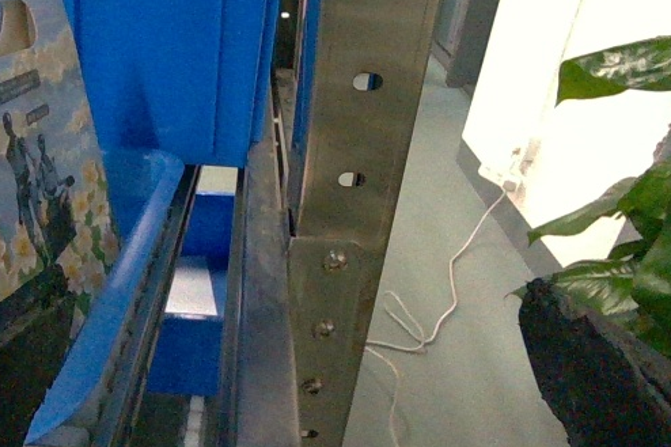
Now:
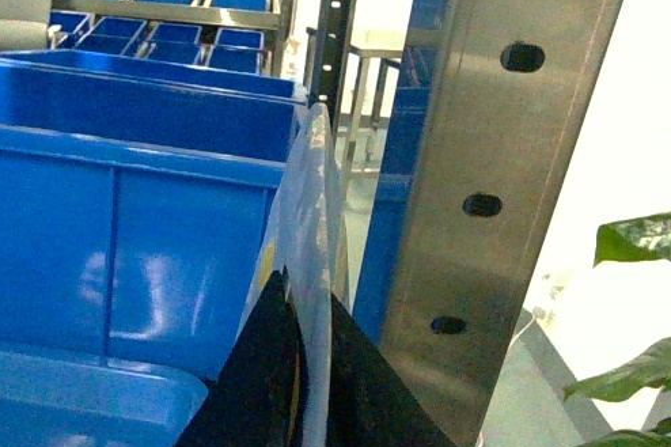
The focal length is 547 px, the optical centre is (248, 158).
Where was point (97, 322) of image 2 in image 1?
hidden
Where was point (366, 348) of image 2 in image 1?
on the gripper
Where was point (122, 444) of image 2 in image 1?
hidden
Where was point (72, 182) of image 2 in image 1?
out of view
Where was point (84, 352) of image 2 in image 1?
hidden
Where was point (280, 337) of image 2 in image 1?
on the gripper
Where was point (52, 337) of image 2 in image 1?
hidden
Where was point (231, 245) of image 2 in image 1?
[192, 18]
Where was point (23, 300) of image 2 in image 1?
out of view
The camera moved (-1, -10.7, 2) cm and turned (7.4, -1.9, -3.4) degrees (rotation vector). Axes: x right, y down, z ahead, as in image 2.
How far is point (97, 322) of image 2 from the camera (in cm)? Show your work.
Match in image 1: hidden, so can't triangulate
Depth ≈ 38.3 cm
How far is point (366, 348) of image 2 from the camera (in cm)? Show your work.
Match in image 1: it moves with the camera, so can't triangulate
Depth ≈ 7.7 cm
